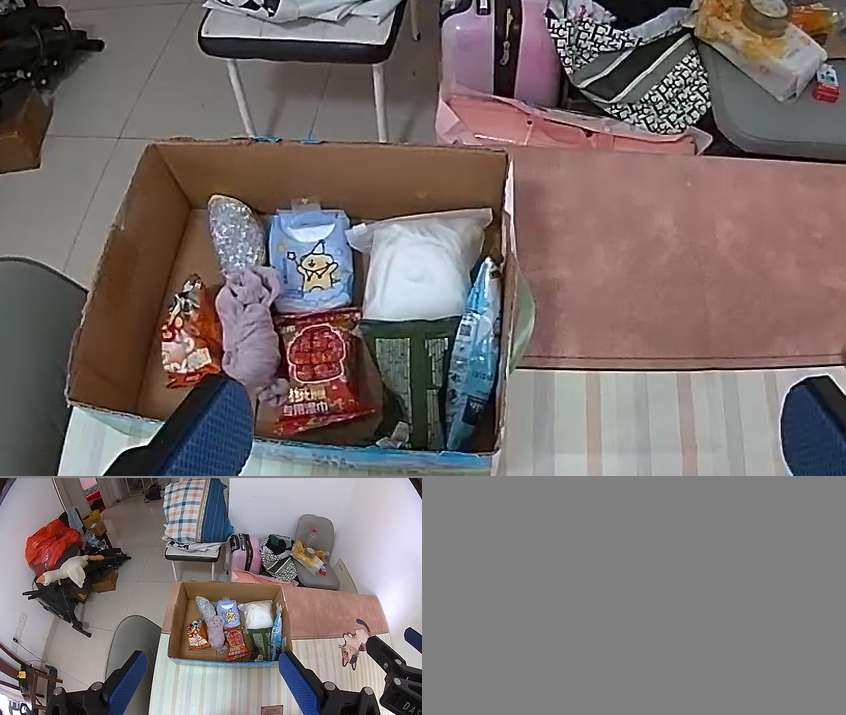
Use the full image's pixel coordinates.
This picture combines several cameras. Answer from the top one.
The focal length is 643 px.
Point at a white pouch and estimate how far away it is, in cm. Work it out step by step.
Location: (422, 266)
Endpoints: (367, 274), (479, 261)
Apparent span = sqrt((479 - 367)^2 + (274 - 261)^2) = 113 px
Physical span ≈ 9.3 cm
Depth = focal length * physical span / apparent span = 643 * 9.3 / 113 = 52.9 cm
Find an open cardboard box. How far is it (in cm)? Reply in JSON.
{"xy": [116, 261], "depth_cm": 46.7}
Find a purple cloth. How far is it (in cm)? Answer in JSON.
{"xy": [251, 324], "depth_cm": 47.4}
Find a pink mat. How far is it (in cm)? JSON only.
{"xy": [779, 251], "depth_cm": 61.5}
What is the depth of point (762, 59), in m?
1.12
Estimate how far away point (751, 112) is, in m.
1.12
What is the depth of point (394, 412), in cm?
47.4
